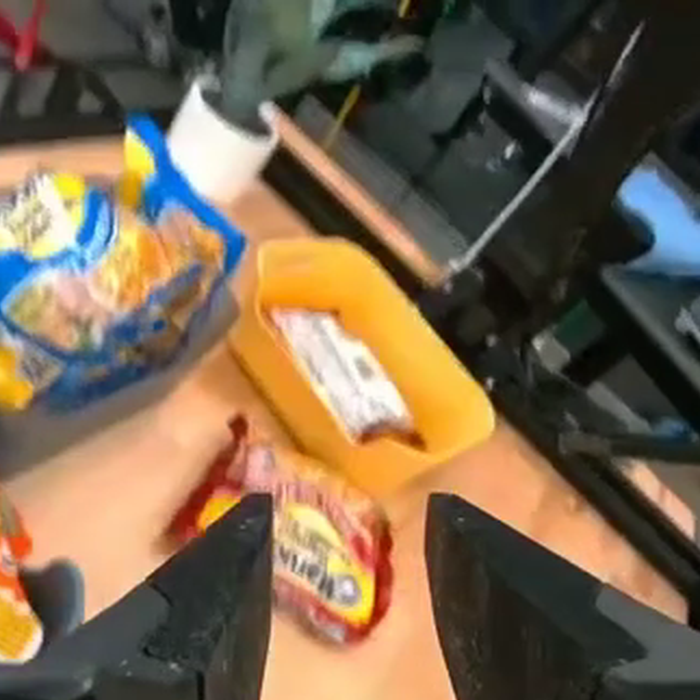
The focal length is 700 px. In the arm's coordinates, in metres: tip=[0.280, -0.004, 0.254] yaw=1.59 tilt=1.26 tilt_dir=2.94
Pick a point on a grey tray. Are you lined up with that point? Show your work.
Grey tray: at (44, 419)
Spot straight below the gripper: below the image
Gap right in the image ≈ -0.018 m
Gap up in the image ≈ 0.185 m
Image right, in the arm's axes = (cos(yaw), sin(yaw)) = (cos(1.59), sin(1.59)) = (-0.019, 1.000)
Image up, in the arm's axes = (-sin(yaw), cos(yaw)) = (-1.000, -0.019)
Move = gap right × image right + gap up × image up = -0.018 × (-0.019, 1.000) + 0.185 × (-1.000, -0.019) = (-0.185, -0.022) m
Target = tip + move = (0.280, -0.004) + (-0.185, -0.022) = (0.095, -0.026) m
Length of the move = √((-0.185)² + (-0.022)²) = 0.186 m
Lined up (within 0.02 m)? 0.186 ≥ 0.02, so no
